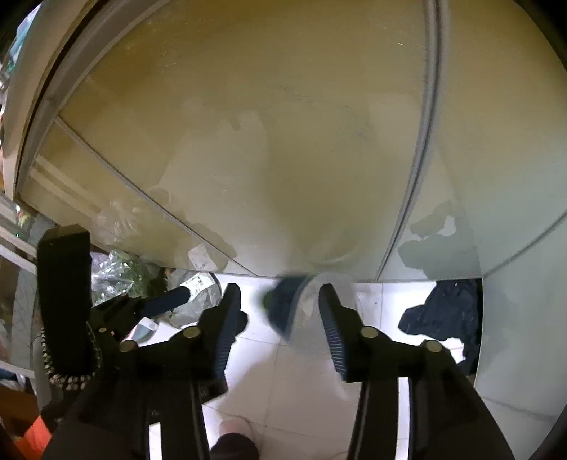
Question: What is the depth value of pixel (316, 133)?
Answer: roughly 139 millimetres

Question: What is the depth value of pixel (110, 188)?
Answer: roughly 238 millimetres

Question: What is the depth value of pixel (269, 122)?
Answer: roughly 135 millimetres

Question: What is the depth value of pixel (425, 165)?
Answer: roughly 144 millimetres

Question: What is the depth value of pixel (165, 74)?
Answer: roughly 97 millimetres

